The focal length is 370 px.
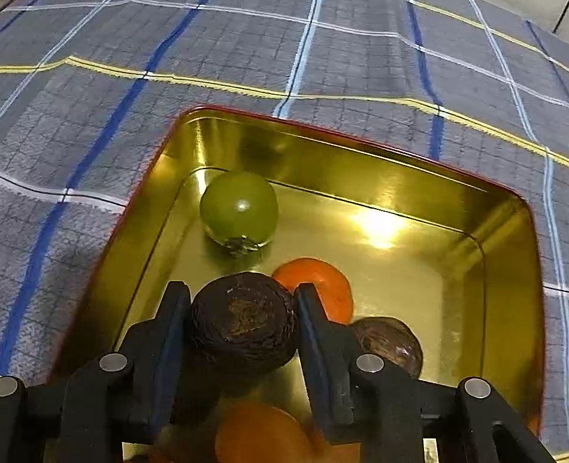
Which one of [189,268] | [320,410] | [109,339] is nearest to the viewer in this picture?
[320,410]

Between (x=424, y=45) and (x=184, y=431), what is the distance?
34.7cm

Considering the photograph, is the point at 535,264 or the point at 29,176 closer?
the point at 535,264

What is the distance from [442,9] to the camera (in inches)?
13.75

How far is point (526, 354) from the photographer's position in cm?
13.0

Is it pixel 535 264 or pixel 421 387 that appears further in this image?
pixel 535 264

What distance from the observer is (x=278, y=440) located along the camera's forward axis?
0.375 feet

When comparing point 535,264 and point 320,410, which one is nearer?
point 320,410

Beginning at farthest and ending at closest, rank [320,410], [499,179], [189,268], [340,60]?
[340,60], [499,179], [189,268], [320,410]

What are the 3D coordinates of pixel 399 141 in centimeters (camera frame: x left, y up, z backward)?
(-7.4, 5.5, -22.0)

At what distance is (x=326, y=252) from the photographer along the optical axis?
183 millimetres

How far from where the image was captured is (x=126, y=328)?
14.9 cm

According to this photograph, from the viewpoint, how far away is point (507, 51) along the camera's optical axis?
32.7 centimetres

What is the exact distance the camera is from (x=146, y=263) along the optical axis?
0.161 m

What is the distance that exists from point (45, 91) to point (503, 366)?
0.318 meters

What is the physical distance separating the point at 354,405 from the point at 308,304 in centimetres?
3.9

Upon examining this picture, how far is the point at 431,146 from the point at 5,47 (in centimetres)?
37.2

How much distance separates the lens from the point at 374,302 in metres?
0.175

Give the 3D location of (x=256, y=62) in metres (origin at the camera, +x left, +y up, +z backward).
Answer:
(0.018, 0.123, -0.248)

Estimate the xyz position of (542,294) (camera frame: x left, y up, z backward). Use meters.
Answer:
(-0.113, -0.030, -0.131)

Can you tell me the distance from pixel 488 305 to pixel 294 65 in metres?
0.207

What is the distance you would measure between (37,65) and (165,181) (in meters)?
0.198

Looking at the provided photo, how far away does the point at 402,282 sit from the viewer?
18.1 centimetres
